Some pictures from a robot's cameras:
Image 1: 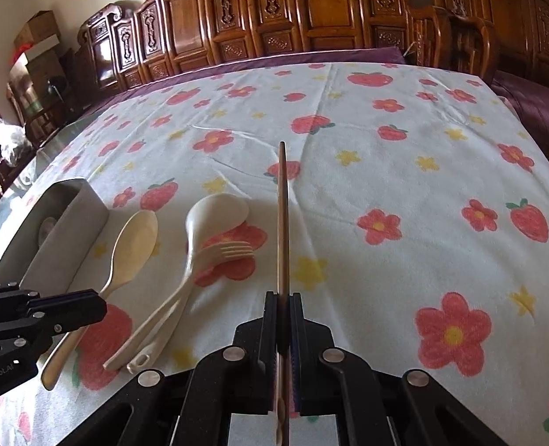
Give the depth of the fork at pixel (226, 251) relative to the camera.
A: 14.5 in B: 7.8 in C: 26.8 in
B: 7.8 in

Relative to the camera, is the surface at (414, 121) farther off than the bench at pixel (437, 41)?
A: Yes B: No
B: No

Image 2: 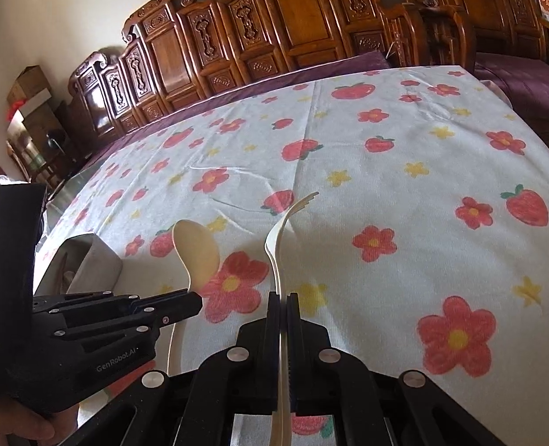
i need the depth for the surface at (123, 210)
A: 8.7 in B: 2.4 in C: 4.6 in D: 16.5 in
D: 16.5 in

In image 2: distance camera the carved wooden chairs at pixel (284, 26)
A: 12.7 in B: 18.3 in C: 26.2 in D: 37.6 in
D: 37.6 in

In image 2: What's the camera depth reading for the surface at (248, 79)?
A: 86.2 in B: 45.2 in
B: 45.2 in

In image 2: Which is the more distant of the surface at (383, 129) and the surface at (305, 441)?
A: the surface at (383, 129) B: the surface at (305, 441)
A: the surface at (383, 129)

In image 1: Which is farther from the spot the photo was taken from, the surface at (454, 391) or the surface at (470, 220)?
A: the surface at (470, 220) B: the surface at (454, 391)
A: the surface at (470, 220)

